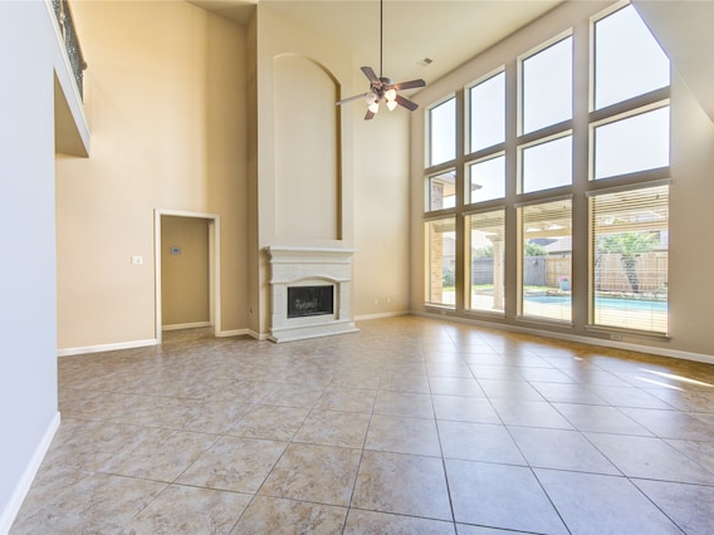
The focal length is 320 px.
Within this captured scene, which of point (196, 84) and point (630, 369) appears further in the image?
point (196, 84)

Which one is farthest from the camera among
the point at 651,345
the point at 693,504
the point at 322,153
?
the point at 322,153

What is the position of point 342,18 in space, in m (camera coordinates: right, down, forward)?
(-0.27, -4.35, 5.66)

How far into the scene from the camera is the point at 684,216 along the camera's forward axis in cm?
434

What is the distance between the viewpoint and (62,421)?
250 cm

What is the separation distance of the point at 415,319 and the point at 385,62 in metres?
5.61

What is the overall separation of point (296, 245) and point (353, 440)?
3.93 metres

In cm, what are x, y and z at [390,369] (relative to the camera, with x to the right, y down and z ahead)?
(39, 123, 390)

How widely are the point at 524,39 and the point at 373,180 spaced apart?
3.74 m

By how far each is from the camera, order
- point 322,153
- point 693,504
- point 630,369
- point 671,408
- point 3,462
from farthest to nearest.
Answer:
1. point 322,153
2. point 630,369
3. point 671,408
4. point 693,504
5. point 3,462

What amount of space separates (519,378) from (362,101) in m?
6.51

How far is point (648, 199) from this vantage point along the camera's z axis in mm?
4679

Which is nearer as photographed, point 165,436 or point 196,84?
point 165,436

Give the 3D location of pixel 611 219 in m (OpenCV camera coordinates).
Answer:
(3.82, -0.73, 5.04)

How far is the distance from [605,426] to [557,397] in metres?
0.54

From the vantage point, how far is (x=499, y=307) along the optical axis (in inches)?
256

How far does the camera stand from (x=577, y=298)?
17.6 ft

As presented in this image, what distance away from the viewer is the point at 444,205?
7.61 meters

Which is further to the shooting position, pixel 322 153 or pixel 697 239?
pixel 322 153

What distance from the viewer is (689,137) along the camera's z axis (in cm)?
429

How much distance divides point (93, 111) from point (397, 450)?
588cm

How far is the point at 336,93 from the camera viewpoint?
20.9 ft

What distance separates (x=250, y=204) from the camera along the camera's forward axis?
18.7 feet
